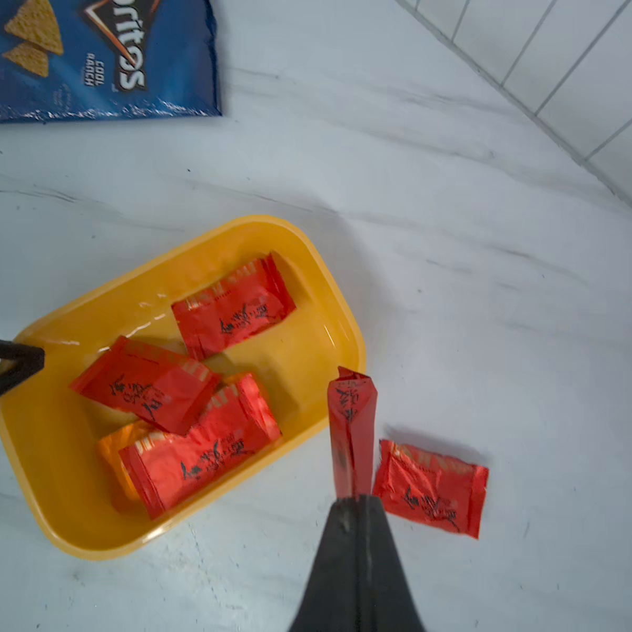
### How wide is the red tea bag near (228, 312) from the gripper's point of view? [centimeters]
5.1

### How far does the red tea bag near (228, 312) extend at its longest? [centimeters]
9.5

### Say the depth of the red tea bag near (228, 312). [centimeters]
29.7

